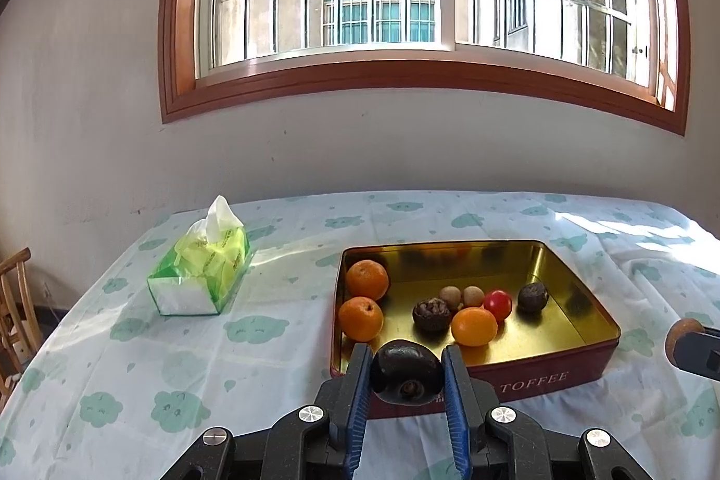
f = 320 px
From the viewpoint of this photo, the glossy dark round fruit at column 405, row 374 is 11 centimetres away.
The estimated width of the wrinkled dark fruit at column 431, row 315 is 4 centimetres.
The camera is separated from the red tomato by 30 centimetres.
